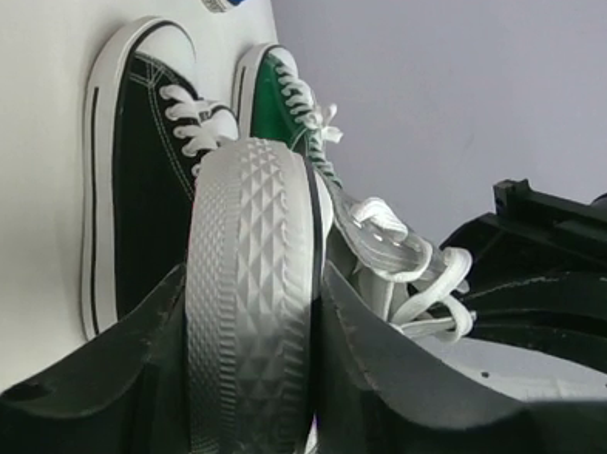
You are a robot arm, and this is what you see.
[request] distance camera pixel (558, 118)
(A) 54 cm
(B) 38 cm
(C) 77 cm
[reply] C
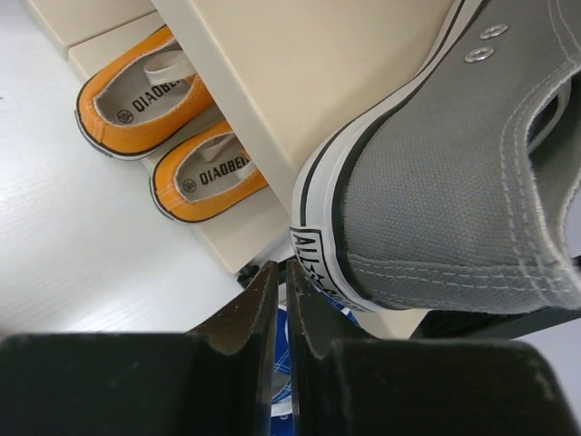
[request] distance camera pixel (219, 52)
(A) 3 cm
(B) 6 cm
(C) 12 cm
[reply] C
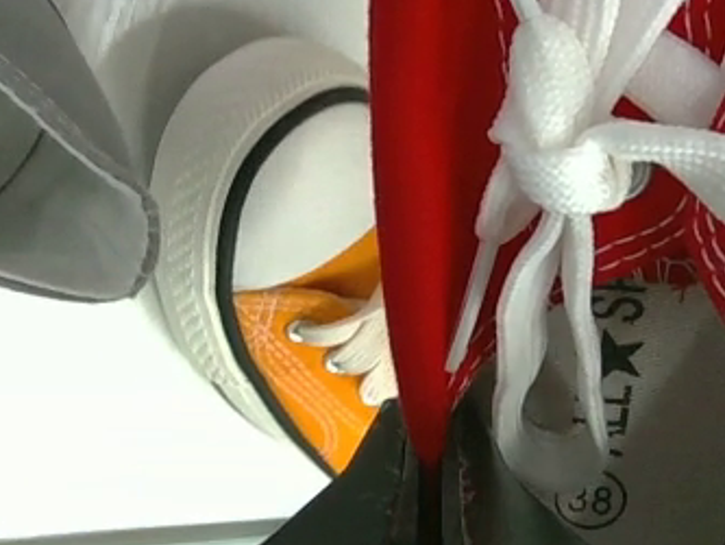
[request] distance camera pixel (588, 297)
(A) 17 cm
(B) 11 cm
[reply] B
